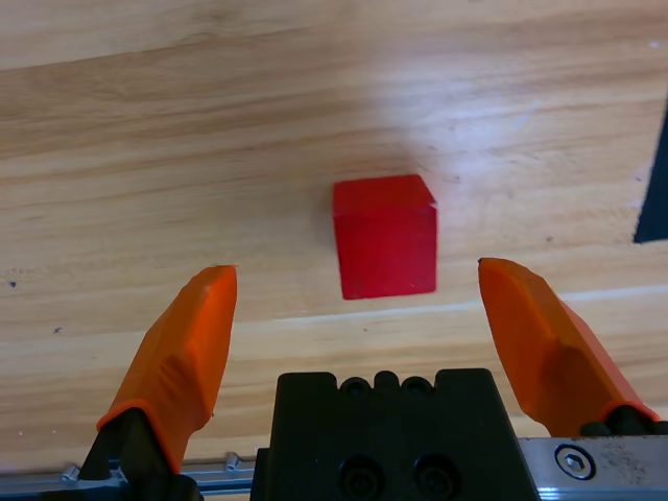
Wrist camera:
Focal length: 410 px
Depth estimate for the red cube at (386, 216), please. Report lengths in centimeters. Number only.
15.3
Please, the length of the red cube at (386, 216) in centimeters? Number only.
5.4
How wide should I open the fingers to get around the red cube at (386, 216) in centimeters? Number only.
3.8
